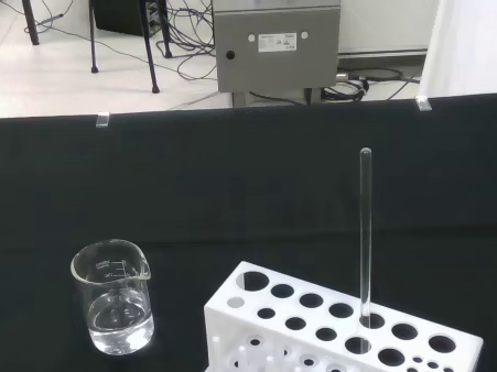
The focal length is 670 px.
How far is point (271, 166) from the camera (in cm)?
93.9
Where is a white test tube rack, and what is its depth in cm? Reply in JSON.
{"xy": [339, 369], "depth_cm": 55.2}
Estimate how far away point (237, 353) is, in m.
0.61
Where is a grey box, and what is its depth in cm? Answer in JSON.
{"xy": [277, 45], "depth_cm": 245.0}
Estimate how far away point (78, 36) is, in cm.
325.4
